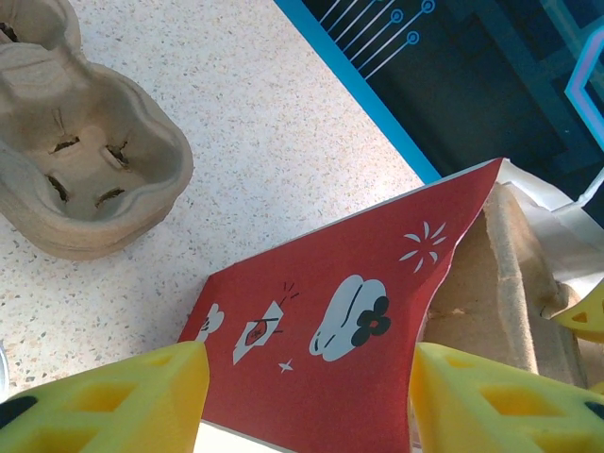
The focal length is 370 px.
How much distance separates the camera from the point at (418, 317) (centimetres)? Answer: Around 10.3 cm.
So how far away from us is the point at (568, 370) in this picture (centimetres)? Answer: Around 16.1 cm.
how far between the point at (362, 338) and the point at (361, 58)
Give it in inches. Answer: Around 21.3 in.
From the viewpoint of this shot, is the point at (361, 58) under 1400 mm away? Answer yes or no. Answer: Yes.
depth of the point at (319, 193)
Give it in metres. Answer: Around 0.440 m.
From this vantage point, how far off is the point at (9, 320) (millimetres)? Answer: Around 242 mm.
